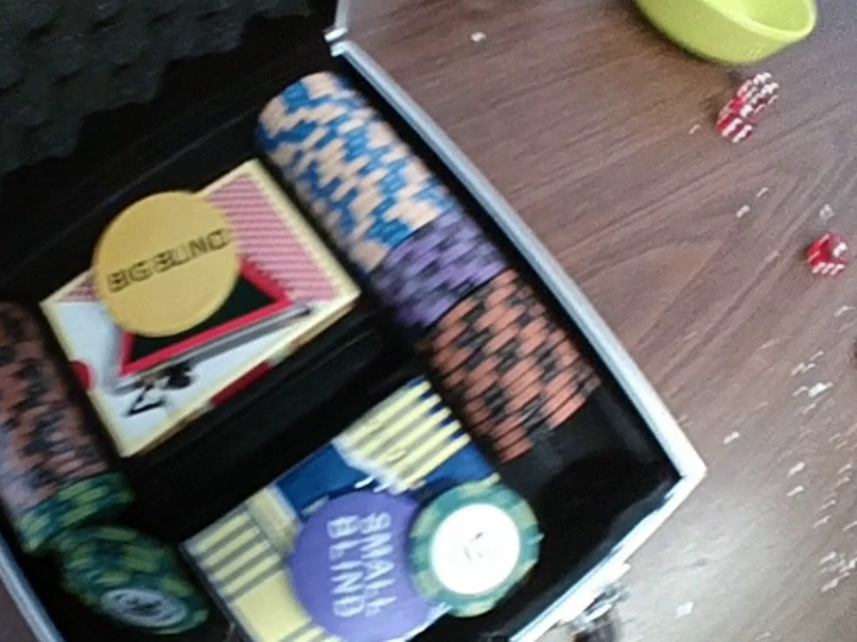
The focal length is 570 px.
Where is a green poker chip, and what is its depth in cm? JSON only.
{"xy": [476, 537], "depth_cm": 16.3}
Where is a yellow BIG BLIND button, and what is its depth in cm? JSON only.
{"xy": [166, 265], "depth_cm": 16.8}
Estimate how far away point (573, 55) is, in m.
0.237
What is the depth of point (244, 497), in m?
0.176
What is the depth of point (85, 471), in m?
0.158
